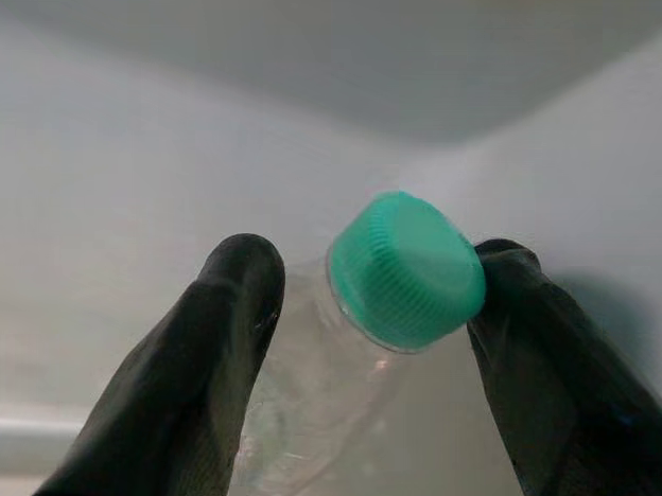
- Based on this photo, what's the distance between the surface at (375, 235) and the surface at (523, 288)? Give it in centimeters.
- About 2.9 centimeters apart.
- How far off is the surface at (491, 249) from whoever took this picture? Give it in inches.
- I'd estimate 3.9 inches.
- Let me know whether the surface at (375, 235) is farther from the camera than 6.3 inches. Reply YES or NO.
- NO
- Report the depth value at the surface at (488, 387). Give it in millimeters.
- Its depth is about 89 millimeters.
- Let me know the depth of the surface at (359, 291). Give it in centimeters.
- About 8.6 centimeters from the camera.
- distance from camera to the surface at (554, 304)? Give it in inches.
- Maybe 2.9 inches.
